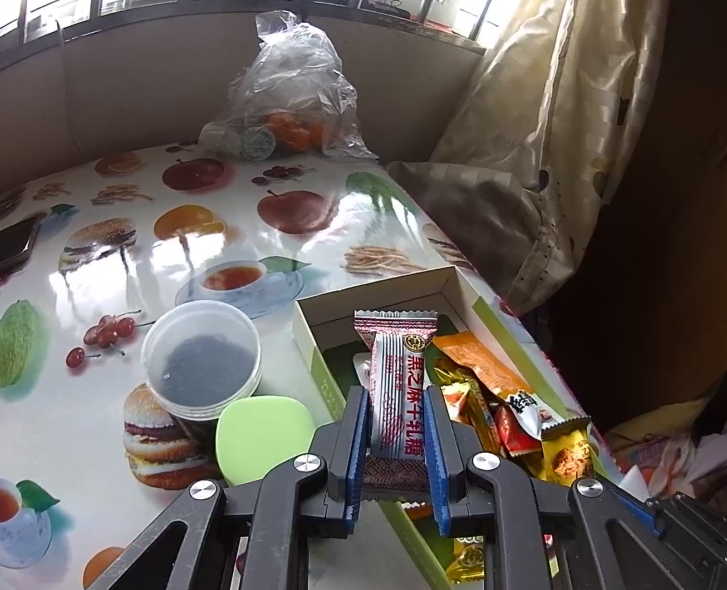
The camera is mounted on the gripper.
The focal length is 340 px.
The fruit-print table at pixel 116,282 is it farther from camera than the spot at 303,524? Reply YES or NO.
YES

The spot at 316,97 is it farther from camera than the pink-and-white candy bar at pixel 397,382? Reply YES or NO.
YES

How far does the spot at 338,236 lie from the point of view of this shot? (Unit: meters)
0.345 m or so.

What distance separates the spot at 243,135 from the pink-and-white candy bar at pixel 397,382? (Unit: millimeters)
approx 409 mm

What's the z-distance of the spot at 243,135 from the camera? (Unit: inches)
15.6 in, roughly.

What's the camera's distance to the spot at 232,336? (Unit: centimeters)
17.5 cm, roughly.

